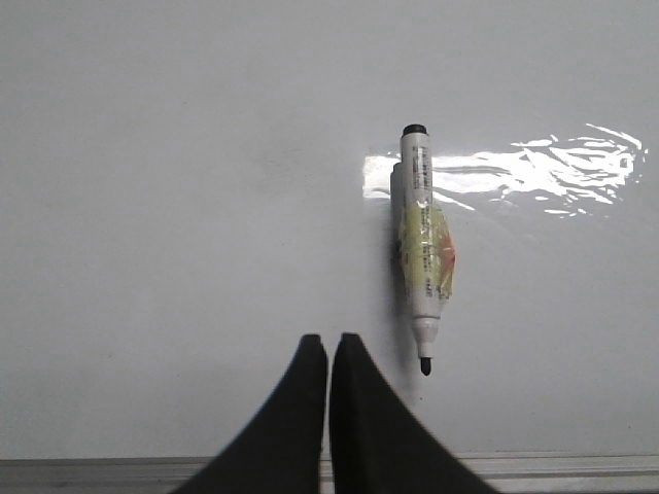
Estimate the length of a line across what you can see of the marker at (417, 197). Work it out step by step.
Physical span ≈ 10.8 cm
Edge pixels: (406, 126), (438, 326)
Span in pixels = sqrt((438 - 406)^2 + (326 - 126)^2) = 203 px
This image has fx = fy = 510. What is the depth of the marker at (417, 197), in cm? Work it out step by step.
Depth = focal length * physical span / span in pixels = 510 * 10.8 / 203 = 27.1 cm
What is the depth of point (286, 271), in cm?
27.1
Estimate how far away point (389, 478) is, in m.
0.063
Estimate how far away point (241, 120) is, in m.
0.306
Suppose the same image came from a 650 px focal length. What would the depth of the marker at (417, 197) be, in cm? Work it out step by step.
Depth = focal length * physical span / span in pixels = 650 * 10.8 / 203 = 34.6 cm
